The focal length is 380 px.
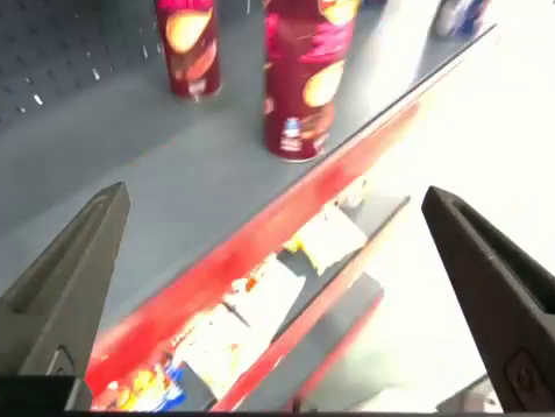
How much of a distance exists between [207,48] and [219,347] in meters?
0.477

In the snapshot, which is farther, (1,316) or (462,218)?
(462,218)

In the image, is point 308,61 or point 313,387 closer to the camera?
point 308,61

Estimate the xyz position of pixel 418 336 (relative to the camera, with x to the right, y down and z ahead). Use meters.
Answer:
(0.457, 0.417, 1.263)

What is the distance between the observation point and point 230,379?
63.6 cm

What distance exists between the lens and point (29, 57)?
16.13 inches

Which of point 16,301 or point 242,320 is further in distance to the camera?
point 242,320

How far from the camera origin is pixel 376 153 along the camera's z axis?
45.6 cm

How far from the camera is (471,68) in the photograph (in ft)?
1.899

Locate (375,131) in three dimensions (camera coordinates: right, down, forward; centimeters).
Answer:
(10.9, -8.6, 43.6)

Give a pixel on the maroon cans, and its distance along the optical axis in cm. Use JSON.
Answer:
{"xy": [307, 79], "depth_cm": 33.2}

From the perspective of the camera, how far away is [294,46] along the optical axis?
0.314 meters

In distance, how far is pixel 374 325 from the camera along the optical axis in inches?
49.93

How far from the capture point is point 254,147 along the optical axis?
0.406 m

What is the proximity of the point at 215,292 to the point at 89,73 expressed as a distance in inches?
13.27

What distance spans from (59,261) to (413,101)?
46.8 centimetres

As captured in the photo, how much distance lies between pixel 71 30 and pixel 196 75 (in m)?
0.153

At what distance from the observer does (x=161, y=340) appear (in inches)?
11.62
